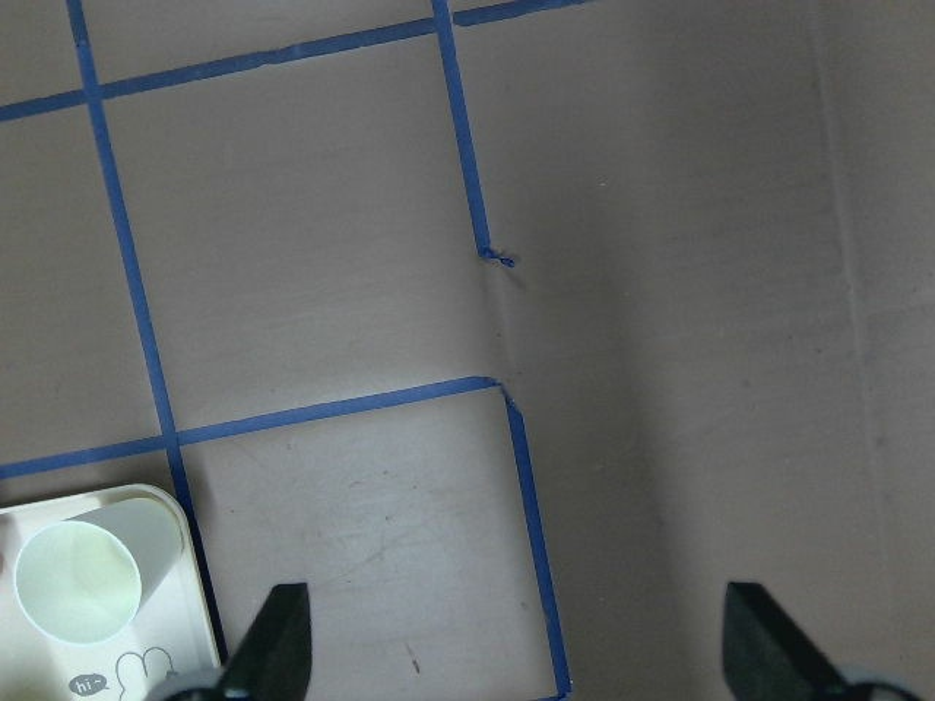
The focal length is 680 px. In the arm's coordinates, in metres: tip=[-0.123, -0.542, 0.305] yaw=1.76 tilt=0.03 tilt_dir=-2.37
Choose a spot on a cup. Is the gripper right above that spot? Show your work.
Cup: pixel (85, 573)
Going straight down, the gripper lands at: (497, 402)
Offset right in the image ≈ -0.272 m
Offset up in the image ≈ -0.107 m
Image right, in the arm's axes = (cos(yaw), sin(yaw)) = (cos(1.76), sin(1.76)) = (-0.188, 0.982)
Image up, in the arm's axes = (-sin(yaw), cos(yaw)) = (-0.982, -0.188)
Move = offset right × image right + offset up × image up = -0.272 × (-0.188, 0.982) + (-0.107) × (-0.982, -0.188) = (0.156, -0.247) m
Target = tip + move = (-0.123, -0.542) + (0.156, -0.247) = (0.033, -0.789) m
Distance to move = √(0.156² + (-0.247)²) = 0.292 m
Lined up (within 0.02 m)? 0.292 ≥ 0.02, so no
